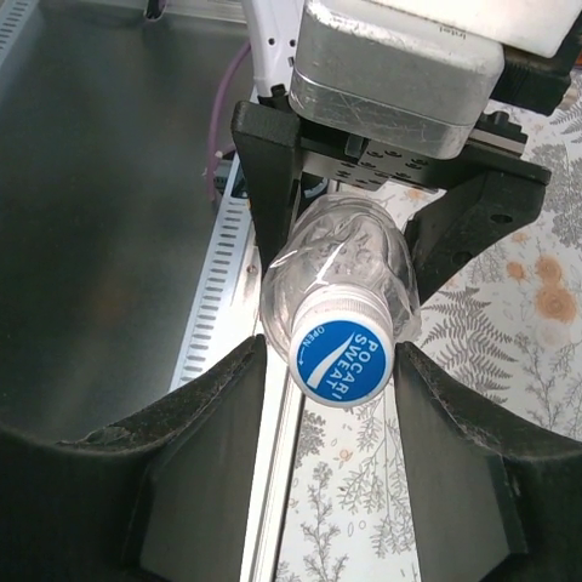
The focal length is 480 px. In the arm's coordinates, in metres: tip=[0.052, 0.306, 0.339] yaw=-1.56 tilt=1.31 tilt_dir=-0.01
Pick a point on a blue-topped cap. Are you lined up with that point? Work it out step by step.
Blue-topped cap: at (342, 353)
Spot straight below the gripper: (329, 350)
Gap right in the image ≈ 0.003 m
Gap up in the image ≈ -0.007 m
Image right, in the arm's axes = (cos(yaw), sin(yaw)) = (cos(-1.56), sin(-1.56)) = (0.011, -1.000)
Image up, in the arm's axes = (-sin(yaw), cos(yaw)) = (1.000, 0.011)
Move = gap right * image right + gap up * image up = 0.003 * (0.011, -1.000) + (-0.007) * (1.000, 0.011) = (-0.007, -0.003) m
Goal = tip + move = (0.052, 0.306) + (-0.007, -0.003) = (0.045, 0.303) m
Distance to move = sqrt((-0.007)^2 + (-0.003)^2) = 0.008 m
Lined up (within 0.02 m)? 0.008 < 0.02, so yes
